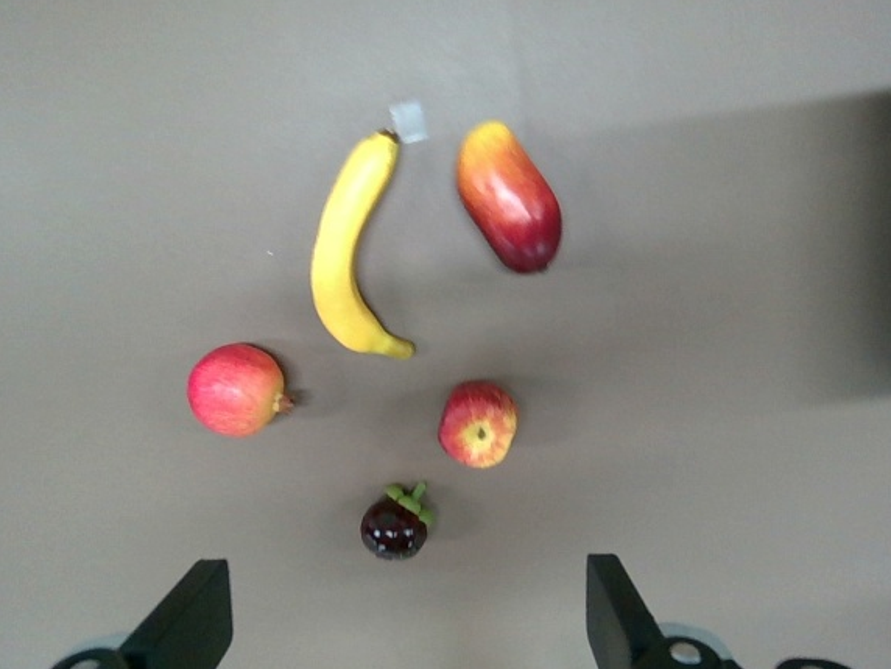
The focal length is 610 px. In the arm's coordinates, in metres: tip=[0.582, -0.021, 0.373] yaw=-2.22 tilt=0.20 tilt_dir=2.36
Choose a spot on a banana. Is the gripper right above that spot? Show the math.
Banana: at (351, 250)
Going straight down, the gripper lands at: (449, 289)
Gap right in the picture ≈ -0.077 m
Gap up in the picture ≈ 0.041 m
Picture right, in the arm's axes = (cos(yaw), sin(yaw)) = (cos(-2.22), sin(-2.22)) = (-0.605, -0.797)
Picture up, in the arm's axes = (-sin(yaw), cos(yaw)) = (0.797, -0.605)
Move = gap right * picture right + gap up * picture up = -0.077 * (-0.605, -0.797) + 0.041 * (0.797, -0.605) = (0.079, 0.037) m
Target = tip + move = (0.582, -0.021) + (0.079, 0.037) = (0.661, 0.016) m
Distance to move = sqrt(0.079^2 + 0.037^2) = 0.087 m
Lined up (within 0.02 m)? 0.087 >= 0.02, so no
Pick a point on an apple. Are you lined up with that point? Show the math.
Apple: at (477, 423)
Going straight down, the gripper lands at: (449, 289)
Gap right in the picture ≈ 0.023 m
Gap up in the picture ≈ -0.099 m
Picture right, in the arm's axes = (cos(yaw), sin(yaw)) = (cos(-2.22), sin(-2.22)) = (-0.605, -0.797)
Picture up, in the arm's axes = (-sin(yaw), cos(yaw)) = (0.797, -0.605)
Move = gap right * picture right + gap up * picture up = 0.023 * (-0.605, -0.797) + (-0.099) * (0.797, -0.605) = (-0.093, 0.042) m
Target = tip + move = (0.582, -0.021) + (-0.093, 0.042) = (0.489, 0.021) m
Distance to move = sqrt((-0.093)^2 + 0.042^2) = 0.102 m
Lined up (within 0.02 m)? 0.102 >= 0.02, so no
